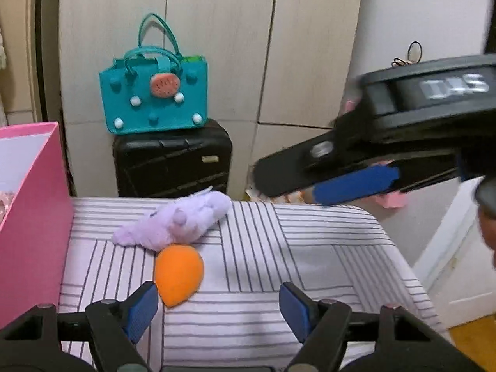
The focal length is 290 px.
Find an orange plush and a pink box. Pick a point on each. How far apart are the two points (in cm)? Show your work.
Orange plush: pixel (178, 275), depth ≈ 22.2 cm
Pink box: pixel (25, 228), depth ≈ 15.6 cm
Difference in the image plane ≈ 9.9 cm
Depth difference = 22.2 - 15.6 = 6.6 cm
Total distance = √(difference in the image plane² + depth difference²) = √(9.9² + 6.6²) = 11.9 cm
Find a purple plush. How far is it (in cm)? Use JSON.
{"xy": [180, 221], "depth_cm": 23.3}
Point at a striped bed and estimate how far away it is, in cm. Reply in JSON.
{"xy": [310, 251], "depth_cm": 30.0}
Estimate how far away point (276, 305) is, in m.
0.241
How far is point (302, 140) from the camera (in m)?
1.116
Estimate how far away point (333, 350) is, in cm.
6.9
